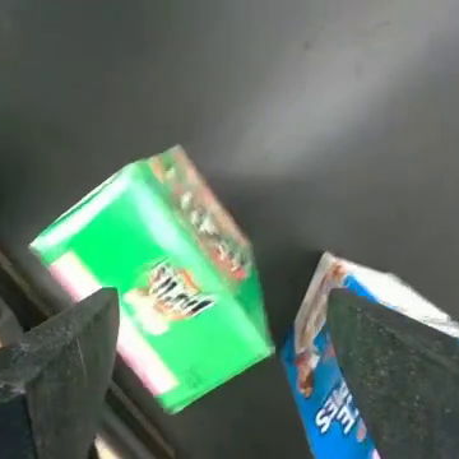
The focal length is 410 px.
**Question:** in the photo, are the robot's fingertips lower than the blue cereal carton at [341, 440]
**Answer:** No.

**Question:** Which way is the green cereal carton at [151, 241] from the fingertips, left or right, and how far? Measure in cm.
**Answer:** 2.2cm left or so.

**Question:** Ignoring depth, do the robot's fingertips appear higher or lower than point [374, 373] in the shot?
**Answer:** In the shot, the robot's fingertips appear higher than point [374, 373].

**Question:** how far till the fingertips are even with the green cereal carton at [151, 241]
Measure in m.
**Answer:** Around 0.027m forward.

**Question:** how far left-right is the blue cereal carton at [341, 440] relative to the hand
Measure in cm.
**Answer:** That's 5.0cm right.

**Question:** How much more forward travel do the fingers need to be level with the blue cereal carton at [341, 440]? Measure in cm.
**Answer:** The blue cereal carton at [341, 440] is 2.7cm ahead.

